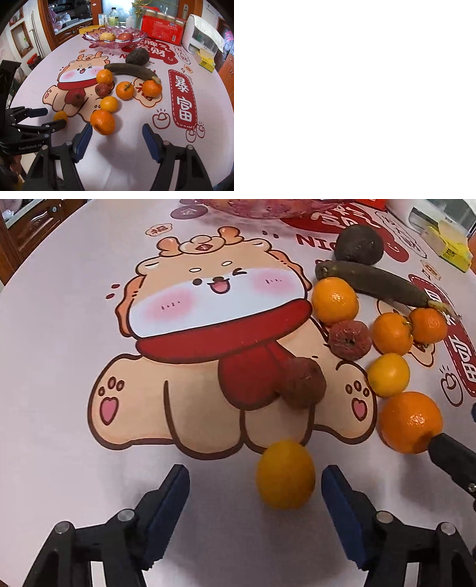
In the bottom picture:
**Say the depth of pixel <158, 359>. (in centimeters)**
Its depth is about 15.9 cm.

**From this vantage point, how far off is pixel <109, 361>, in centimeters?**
Depth: 15.6 cm.

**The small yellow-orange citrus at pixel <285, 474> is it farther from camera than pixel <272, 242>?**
No.

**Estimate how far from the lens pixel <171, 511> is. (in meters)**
Pixel <171, 511> sits about 0.085 m away.

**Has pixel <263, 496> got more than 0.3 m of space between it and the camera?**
No.

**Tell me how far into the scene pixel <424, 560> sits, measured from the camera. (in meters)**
0.046 m.

